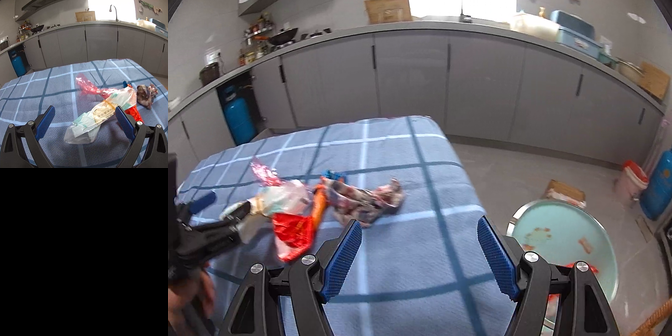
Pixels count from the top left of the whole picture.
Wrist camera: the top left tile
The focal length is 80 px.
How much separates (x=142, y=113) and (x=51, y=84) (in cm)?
30.6

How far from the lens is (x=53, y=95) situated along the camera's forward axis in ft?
0.766

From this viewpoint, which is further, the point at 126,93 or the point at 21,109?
the point at 21,109

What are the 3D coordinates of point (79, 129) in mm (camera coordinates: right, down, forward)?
(-6, 61, 95)

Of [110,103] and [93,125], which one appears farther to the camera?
[110,103]

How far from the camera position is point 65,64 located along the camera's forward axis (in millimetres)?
1282

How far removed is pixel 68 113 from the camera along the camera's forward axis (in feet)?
0.597

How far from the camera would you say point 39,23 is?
1.279 metres

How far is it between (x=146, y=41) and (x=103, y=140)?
125.9 centimetres

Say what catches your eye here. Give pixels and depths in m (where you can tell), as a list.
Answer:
- blue gas cylinder (18, 64): 1.155 m
- blue scrap (126, 83): 0.212 m
- blue plaid tablecloth (33, 98): 0.231 m
- red film (86, 86)
- orange-red wrapper (135, 113): 0.141 m
- crumpled patterned wrapper (145, 95): 0.160 m

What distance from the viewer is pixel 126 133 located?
6.6 cm

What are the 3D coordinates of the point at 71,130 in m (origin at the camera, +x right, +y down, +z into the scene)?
(-0.018, 0.065, 0.099)

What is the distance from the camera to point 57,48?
1.117 metres

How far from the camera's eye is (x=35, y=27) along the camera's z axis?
1.046 meters

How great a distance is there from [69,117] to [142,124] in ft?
0.500

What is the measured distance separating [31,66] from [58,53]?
0.818 m

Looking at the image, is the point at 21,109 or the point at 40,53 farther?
the point at 40,53

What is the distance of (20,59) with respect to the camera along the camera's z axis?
1187 millimetres
